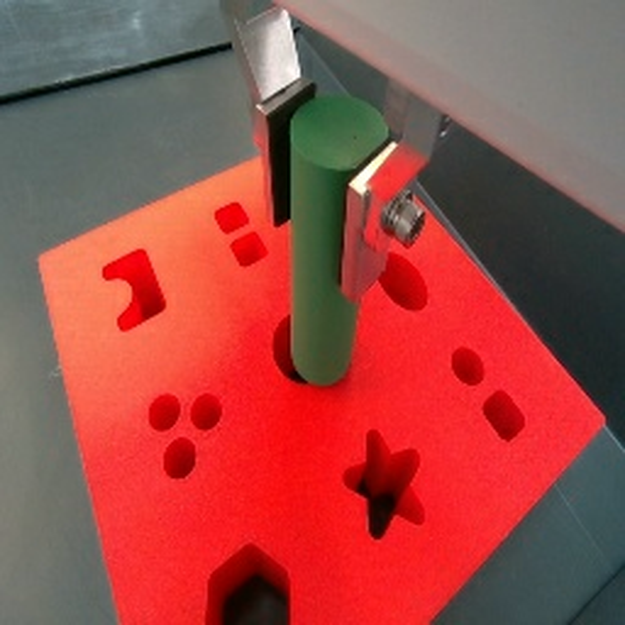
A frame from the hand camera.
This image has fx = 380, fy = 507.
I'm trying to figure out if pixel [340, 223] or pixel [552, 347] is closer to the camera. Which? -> pixel [340, 223]
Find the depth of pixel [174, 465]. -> 181 millimeters
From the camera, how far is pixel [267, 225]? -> 245 millimeters
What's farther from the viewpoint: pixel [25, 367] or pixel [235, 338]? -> pixel [25, 367]
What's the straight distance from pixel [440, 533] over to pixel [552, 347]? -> 167 millimeters
